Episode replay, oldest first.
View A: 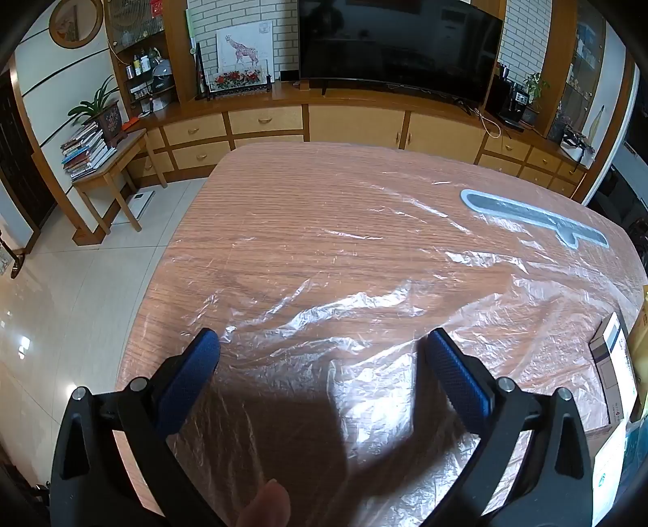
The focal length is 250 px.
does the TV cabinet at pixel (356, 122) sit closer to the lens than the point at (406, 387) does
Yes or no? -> no
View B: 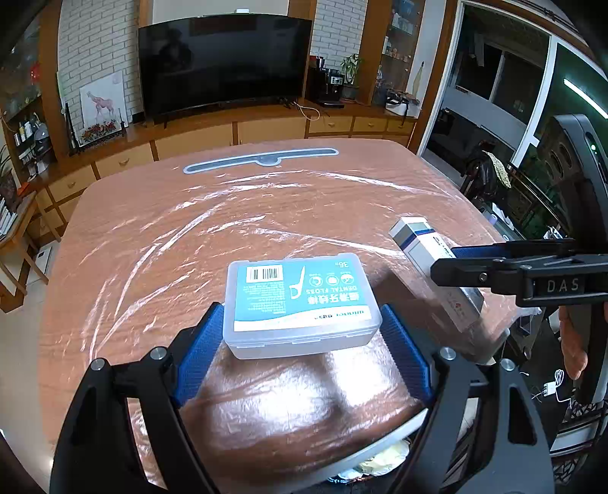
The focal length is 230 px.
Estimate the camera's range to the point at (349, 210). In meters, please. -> 0.286m
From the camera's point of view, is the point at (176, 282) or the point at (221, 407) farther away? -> the point at (176, 282)
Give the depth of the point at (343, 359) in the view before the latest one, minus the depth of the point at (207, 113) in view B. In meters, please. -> -1.289m
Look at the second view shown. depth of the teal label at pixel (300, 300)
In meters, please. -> 0.114m
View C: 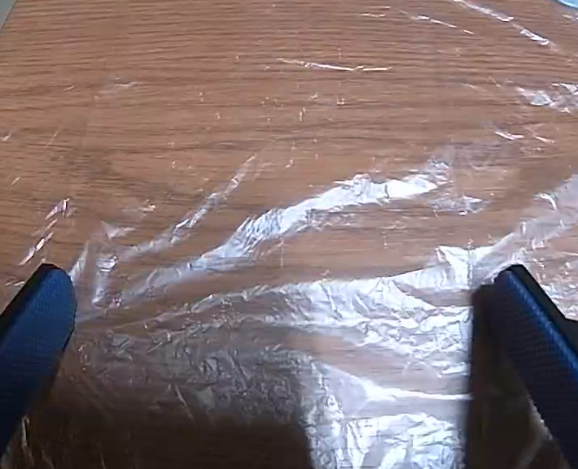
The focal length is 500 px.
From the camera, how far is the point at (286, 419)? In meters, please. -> 0.102m
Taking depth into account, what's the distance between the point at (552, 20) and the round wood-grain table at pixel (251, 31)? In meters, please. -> 0.113m
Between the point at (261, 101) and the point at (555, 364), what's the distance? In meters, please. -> 0.102m
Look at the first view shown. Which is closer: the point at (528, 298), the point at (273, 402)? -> the point at (273, 402)
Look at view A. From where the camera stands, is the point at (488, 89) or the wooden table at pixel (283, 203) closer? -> the wooden table at pixel (283, 203)
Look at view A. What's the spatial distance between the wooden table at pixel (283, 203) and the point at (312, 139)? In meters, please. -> 1.318m
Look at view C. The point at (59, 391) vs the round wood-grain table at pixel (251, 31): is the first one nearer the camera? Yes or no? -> yes
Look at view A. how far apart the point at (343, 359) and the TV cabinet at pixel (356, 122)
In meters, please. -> 1.388m
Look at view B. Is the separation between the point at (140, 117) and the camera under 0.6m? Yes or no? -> no
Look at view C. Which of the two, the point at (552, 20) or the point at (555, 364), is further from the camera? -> the point at (552, 20)
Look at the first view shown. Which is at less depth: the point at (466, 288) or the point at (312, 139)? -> the point at (466, 288)
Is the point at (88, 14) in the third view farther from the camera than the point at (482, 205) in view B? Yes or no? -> no
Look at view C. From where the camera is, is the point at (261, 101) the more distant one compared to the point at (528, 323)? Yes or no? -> yes
